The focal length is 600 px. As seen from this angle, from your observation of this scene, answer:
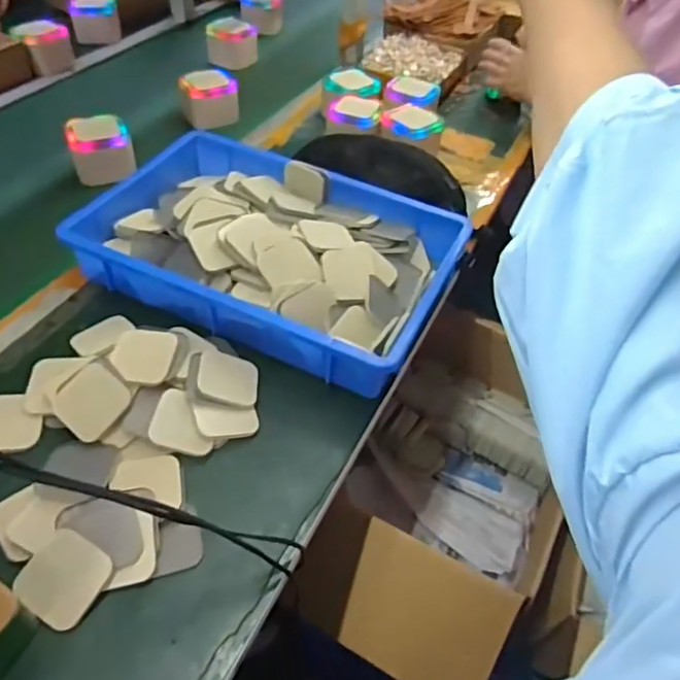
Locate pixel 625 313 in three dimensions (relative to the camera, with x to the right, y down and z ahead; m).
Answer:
(0.117, -0.011, 0.244)

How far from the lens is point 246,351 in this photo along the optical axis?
704 mm

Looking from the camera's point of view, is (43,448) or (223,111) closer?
(43,448)

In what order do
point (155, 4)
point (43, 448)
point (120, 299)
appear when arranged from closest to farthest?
point (43, 448) → point (120, 299) → point (155, 4)

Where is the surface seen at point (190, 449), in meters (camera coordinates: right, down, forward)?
(-0.151, 0.110, 0.601)

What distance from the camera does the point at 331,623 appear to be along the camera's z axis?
709 millimetres

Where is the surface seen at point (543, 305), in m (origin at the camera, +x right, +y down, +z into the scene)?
(0.097, -0.016, 0.284)

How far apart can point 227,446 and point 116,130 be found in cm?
56.5

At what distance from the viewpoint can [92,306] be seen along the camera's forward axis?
0.736 meters

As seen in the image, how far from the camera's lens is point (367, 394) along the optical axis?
2.191ft

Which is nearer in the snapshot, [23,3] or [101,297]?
[101,297]

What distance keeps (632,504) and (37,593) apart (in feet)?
1.573

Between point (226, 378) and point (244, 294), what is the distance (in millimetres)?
117

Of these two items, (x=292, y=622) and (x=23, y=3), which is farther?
(x=23, y=3)

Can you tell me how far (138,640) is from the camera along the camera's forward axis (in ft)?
1.594

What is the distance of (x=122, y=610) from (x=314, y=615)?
0.280 meters

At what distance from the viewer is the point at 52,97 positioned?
1.074 m

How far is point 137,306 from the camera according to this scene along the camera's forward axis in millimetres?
731

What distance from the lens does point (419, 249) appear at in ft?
2.704

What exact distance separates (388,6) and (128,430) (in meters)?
1.212

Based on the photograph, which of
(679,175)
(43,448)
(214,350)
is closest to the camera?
(679,175)

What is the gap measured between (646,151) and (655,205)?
27mm

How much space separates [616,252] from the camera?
0.254 m
